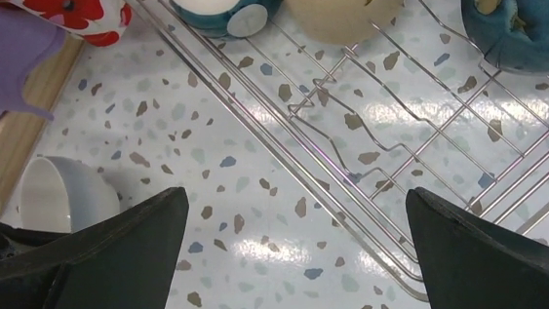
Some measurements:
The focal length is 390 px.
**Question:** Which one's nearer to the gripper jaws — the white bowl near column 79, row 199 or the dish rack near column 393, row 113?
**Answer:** the dish rack

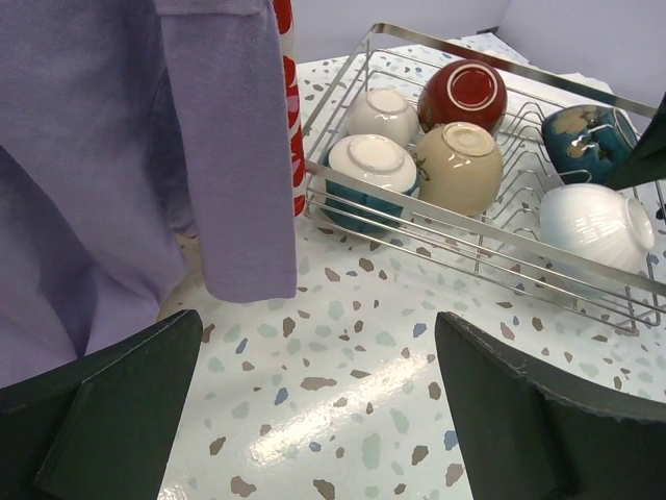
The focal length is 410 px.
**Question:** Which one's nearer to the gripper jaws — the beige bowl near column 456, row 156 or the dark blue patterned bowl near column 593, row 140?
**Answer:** the beige bowl

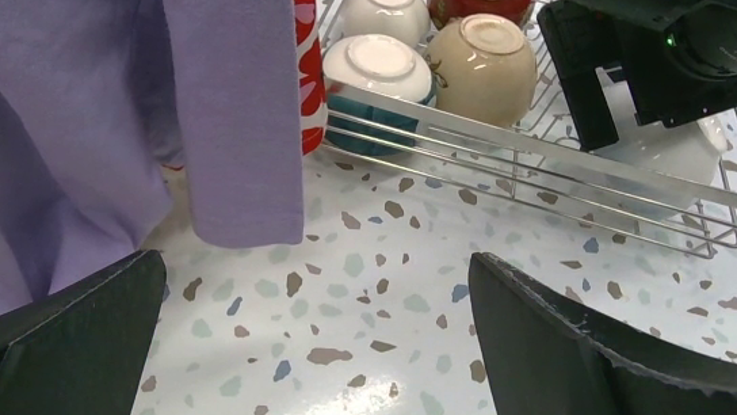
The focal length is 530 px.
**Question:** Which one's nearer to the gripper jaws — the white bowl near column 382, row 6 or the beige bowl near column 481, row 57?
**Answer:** the beige bowl

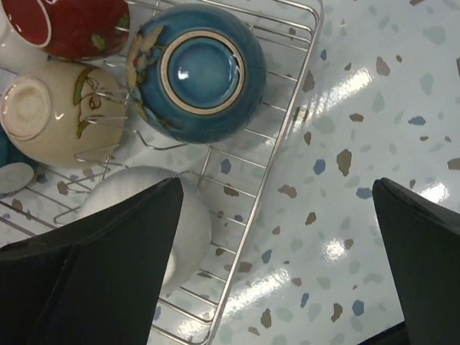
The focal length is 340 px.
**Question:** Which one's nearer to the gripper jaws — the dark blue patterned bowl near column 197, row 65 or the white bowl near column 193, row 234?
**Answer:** the dark blue patterned bowl

